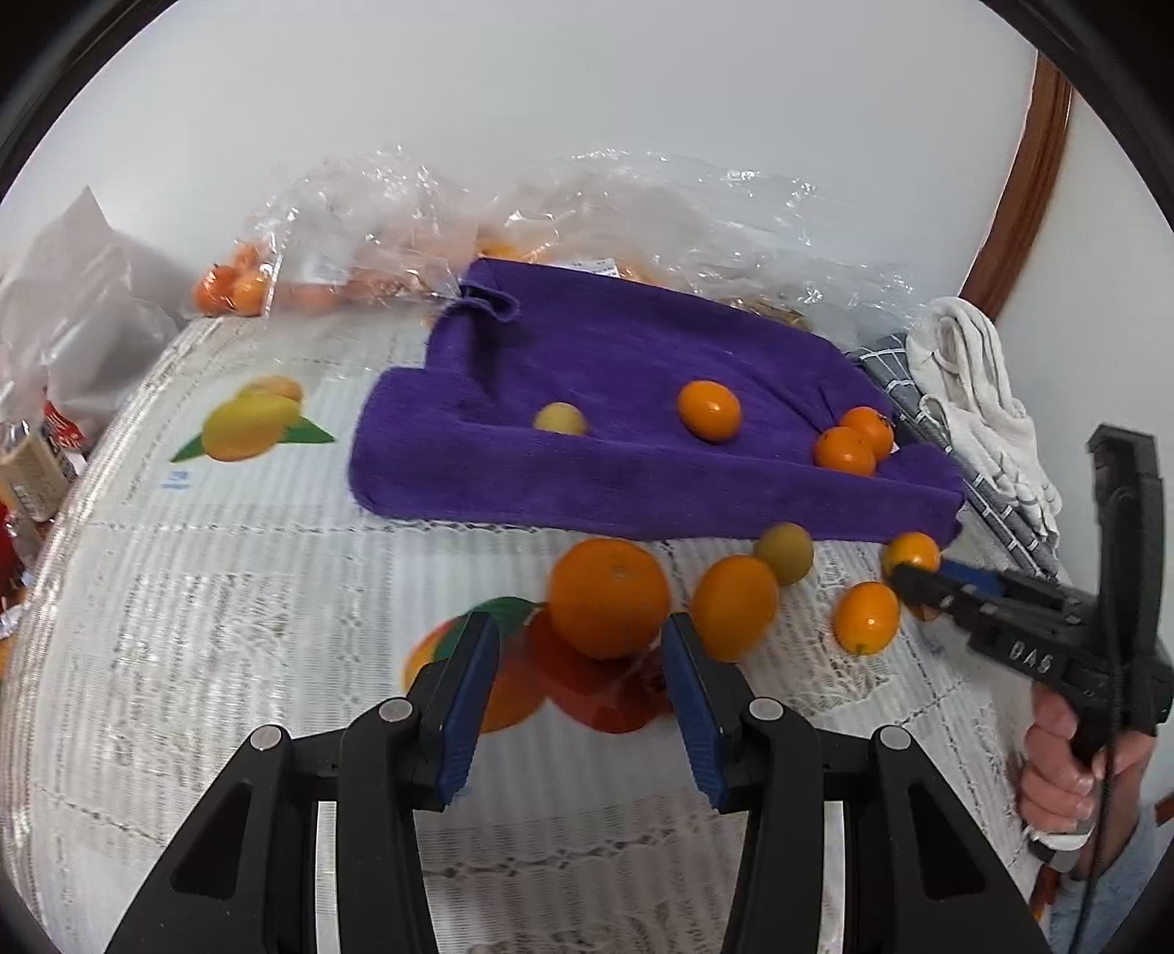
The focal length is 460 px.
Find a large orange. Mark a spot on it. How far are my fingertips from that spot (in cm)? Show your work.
Where the fingertips would meet: pixel (581, 627), depth: about 13.1 cm
Large orange: pixel (610, 596), depth: about 13.3 cm
Forward = object depth - fingertip depth = 13.3 - 13.1 = 0.2 cm
Right of the fingertips: about 0.8 cm
Down from the fingertips: about -0.9 cm
Total distance = sqrt(forward^2 + right^2 + down^2) = sqrt(0.2^2 + 0.8^2 + (-0.9)^2) = 1.2 cm
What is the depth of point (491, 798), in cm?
10.6
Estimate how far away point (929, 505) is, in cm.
22.2
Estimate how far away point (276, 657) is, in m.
0.114
